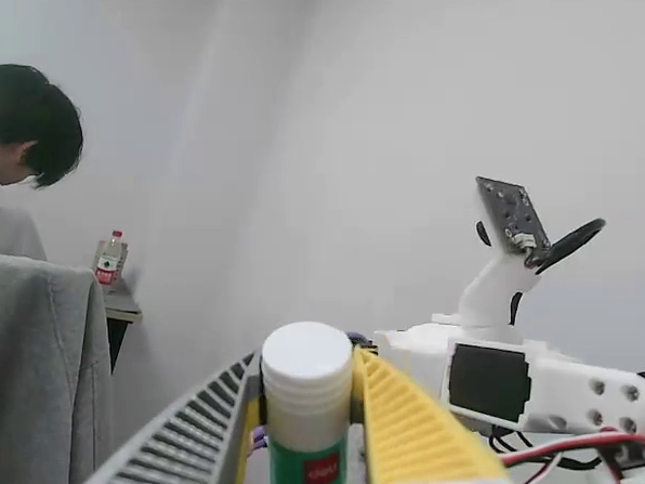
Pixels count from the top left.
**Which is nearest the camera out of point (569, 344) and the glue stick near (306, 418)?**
glue stick near (306, 418)

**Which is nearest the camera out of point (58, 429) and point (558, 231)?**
point (58, 429)

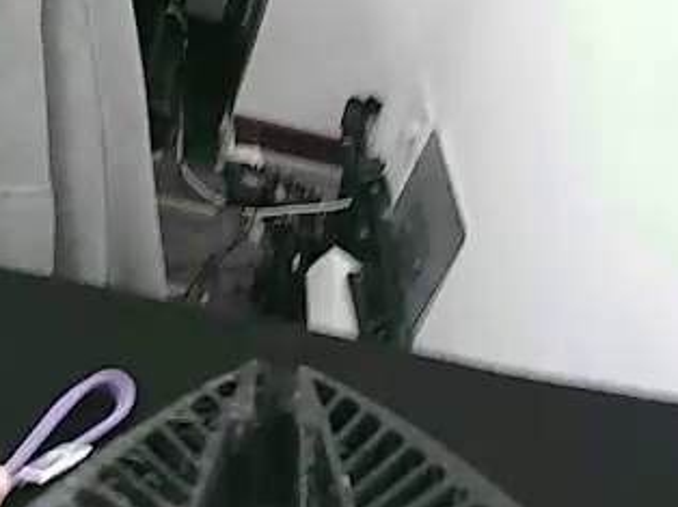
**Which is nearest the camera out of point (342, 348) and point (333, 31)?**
point (342, 348)

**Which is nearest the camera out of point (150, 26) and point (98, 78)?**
point (98, 78)

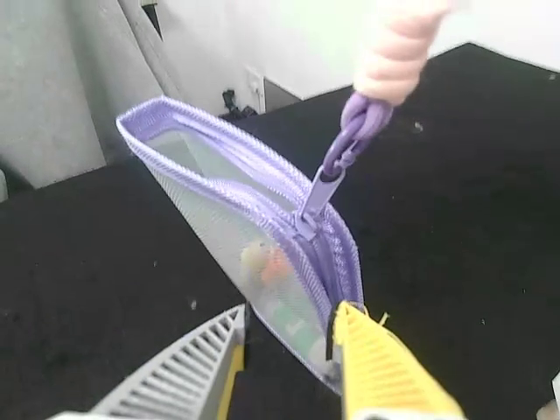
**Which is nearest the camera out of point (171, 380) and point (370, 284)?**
point (171, 380)

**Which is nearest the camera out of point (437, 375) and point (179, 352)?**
point (179, 352)

